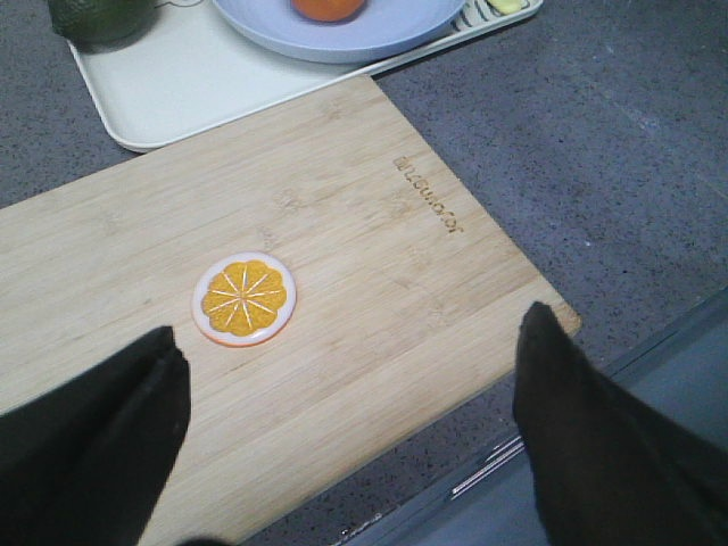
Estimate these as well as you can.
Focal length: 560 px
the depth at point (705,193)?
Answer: 14.7 in
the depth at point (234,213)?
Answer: 13.9 in
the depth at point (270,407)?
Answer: 11.2 in
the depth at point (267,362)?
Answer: 11.7 in
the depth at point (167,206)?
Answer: 13.9 in
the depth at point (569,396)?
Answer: 3.7 in
